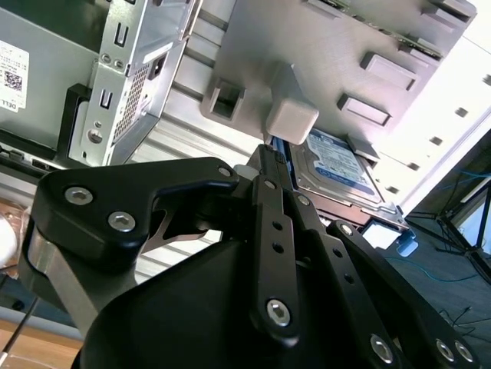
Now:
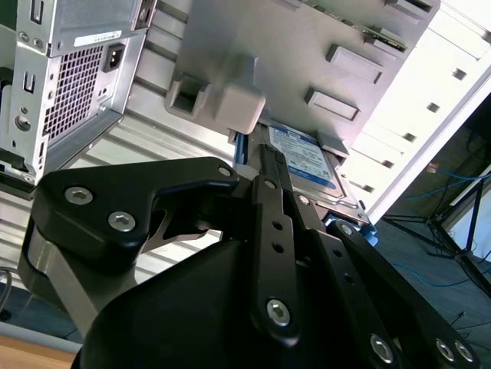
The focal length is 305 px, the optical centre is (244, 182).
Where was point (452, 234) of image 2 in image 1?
[461, 231]
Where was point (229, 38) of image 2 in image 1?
[267, 45]
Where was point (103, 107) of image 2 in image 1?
[144, 112]
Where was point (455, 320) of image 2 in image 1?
[461, 314]
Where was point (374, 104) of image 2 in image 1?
[405, 110]
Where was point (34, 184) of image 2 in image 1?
hidden
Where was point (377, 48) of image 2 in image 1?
[412, 56]
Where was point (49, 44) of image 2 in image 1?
[128, 65]
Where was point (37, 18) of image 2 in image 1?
[121, 42]
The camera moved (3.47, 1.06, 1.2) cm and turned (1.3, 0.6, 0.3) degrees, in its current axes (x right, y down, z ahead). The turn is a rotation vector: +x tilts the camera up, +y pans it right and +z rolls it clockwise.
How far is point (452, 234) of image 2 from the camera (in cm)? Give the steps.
Same point in image 1: (461, 231)
Lens distortion: small
Without the rotation = (461, 231) rotated by (-1.3, -0.6, -0.3) degrees = (457, 237)
Parallax in x = 457 − 452 = 5 px, too small to triangulate
Depth ≈ 126.4 cm
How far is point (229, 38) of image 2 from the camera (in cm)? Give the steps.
Same point in image 1: (267, 45)
Lens distortion: small
Without the rotation = (267, 45) rotated by (-1.3, -0.6, -0.3) degrees = (263, 53)
Parallax in x = 263 − 229 = 34 px
Pixels from centre = 263 − 244 = 19 px
Depth = (focal length × move right − pixels from centre × move ahead) ÷ parallax = (305 × 3.47 − 19 × 1.2) ÷ 34 = (1058.35 − 22.8) ÷ 34 = 1035.55 ÷ 34 = 30.5 cm
